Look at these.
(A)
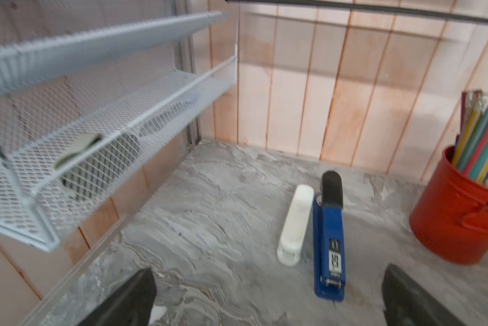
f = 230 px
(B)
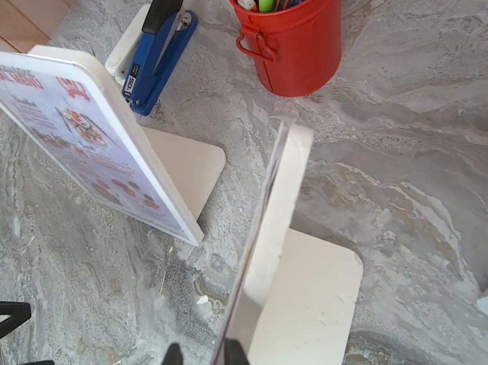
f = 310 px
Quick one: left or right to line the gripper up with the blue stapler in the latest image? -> left
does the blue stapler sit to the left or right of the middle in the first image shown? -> right
